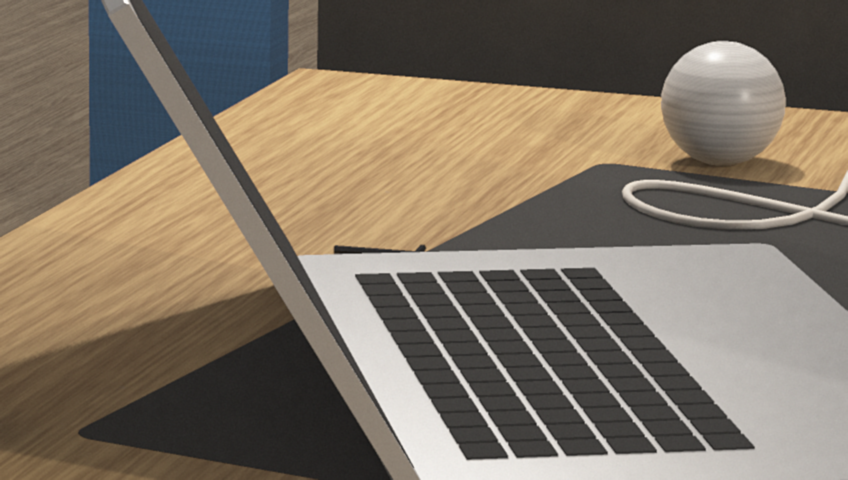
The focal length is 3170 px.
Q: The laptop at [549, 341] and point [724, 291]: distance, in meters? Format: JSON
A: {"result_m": 0.12}
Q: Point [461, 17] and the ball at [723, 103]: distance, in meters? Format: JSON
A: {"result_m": 0.34}
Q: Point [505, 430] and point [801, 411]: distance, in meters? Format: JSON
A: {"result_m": 0.12}
